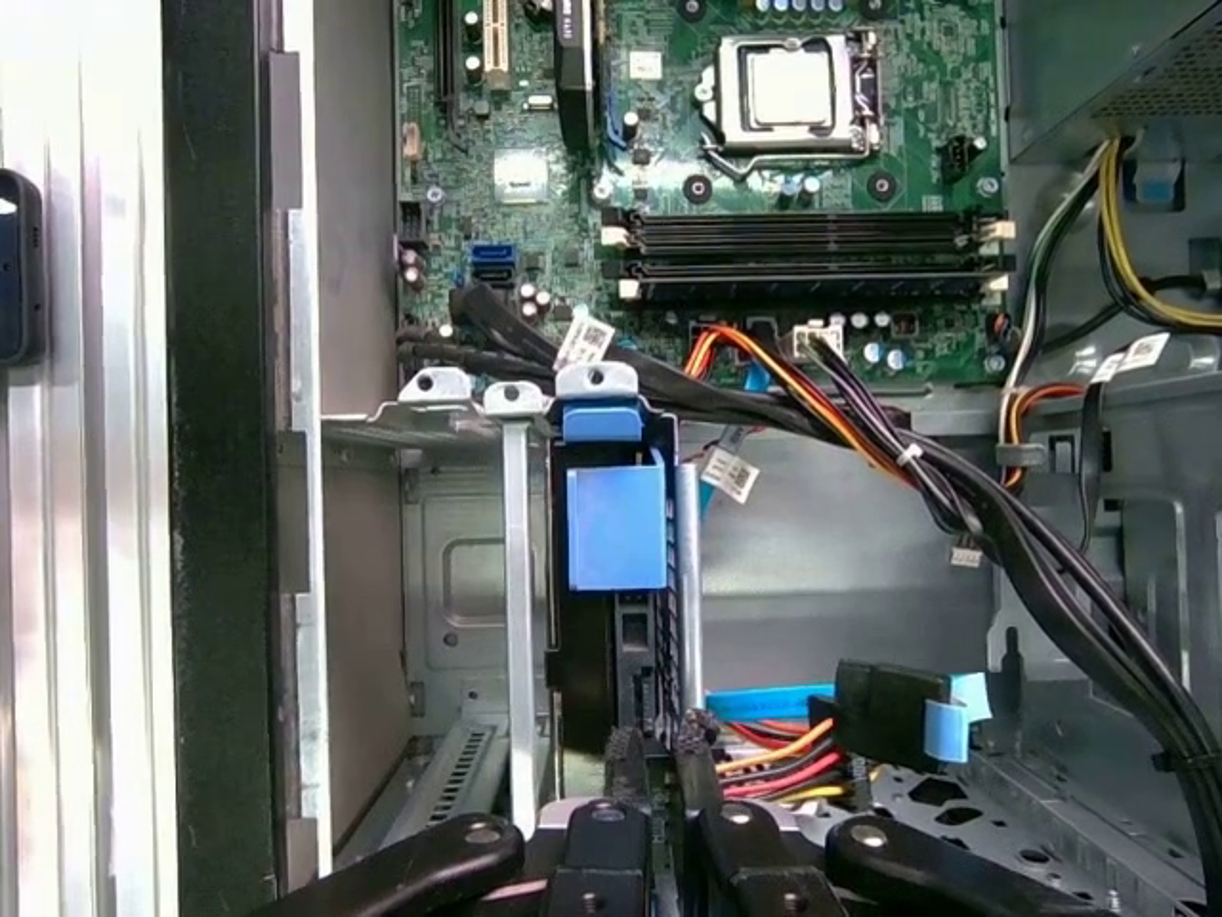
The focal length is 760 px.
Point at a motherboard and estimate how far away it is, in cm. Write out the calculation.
Location: (652, 167)
Opposite edges: (400, 193), (1003, 193)
Size in the image = 1003 - 400 = 603 px
True size ≈ 24.2 cm
Depth = focal length · true size / size in the image = 760 · 24.2 / 603 = 30.5 cm
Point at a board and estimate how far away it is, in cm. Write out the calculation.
Location: (493, 161)
Opposite edges: (400, 181), (1003, 181)
Size in the image = 1003 - 400 = 603 px
True size ≈ 24.3 cm
Depth = focal length · true size / size in the image = 760 · 24.3 / 603 = 30.6 cm
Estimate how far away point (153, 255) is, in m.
0.315
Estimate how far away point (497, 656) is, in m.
0.311
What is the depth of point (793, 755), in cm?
16.9
